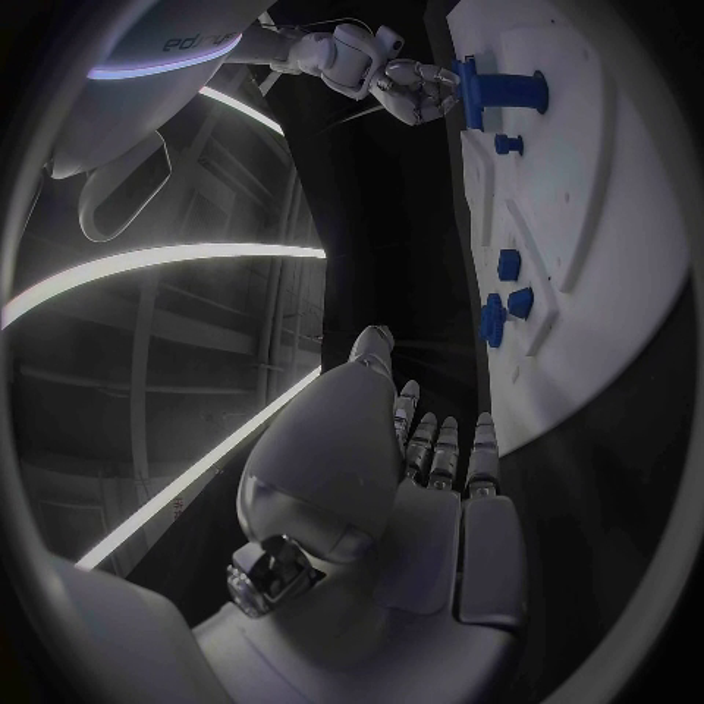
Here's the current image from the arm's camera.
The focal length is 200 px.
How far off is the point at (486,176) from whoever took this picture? approx. 16.3 cm
